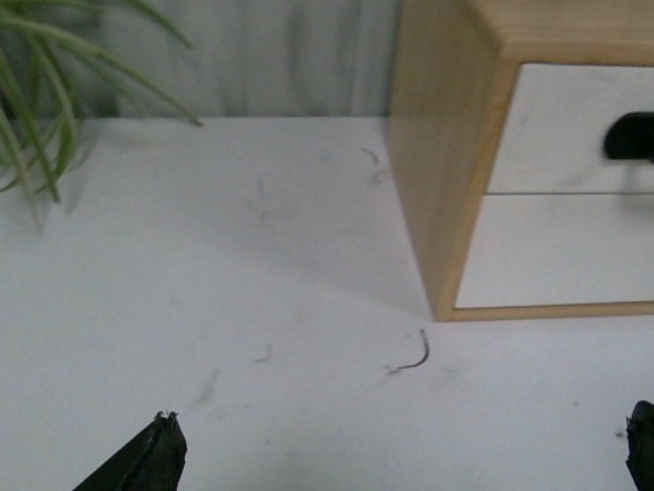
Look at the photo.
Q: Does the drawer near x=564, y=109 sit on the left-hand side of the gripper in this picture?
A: no
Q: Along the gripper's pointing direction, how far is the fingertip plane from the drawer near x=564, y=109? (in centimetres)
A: ~22.8cm
